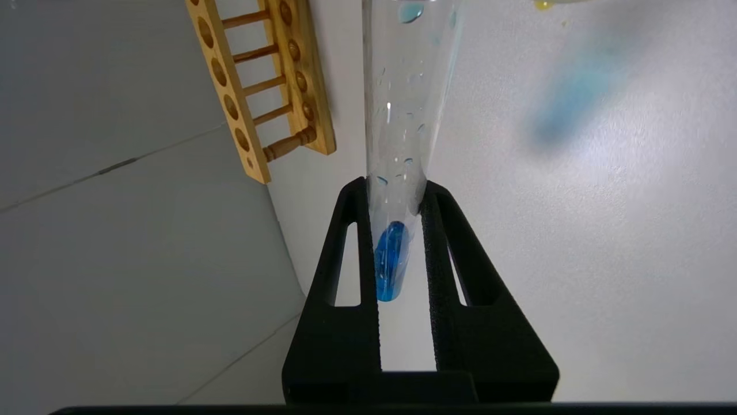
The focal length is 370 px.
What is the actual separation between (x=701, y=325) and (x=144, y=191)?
56.9 cm

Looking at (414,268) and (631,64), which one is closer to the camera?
(631,64)

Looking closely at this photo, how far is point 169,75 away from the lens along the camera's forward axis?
0.467 meters

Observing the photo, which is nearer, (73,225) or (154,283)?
(73,225)

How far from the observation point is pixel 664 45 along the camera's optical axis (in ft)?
0.503

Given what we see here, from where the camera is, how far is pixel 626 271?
21.2cm

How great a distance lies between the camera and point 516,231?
26.0 centimetres

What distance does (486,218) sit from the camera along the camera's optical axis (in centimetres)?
27.6

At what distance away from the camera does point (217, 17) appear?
268 millimetres

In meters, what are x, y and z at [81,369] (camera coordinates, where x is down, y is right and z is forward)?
(0.228, -0.393, 0.510)

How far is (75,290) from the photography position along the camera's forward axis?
0.476m

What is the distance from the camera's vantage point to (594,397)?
0.277 meters

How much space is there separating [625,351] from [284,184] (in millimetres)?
440

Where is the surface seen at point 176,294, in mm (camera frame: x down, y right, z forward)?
(139, -292, 573)

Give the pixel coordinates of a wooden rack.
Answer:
[253,86]

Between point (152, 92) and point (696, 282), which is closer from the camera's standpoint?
point (696, 282)

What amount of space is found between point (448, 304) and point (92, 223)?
20.82 inches

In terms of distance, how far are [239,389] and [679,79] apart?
79.4 centimetres
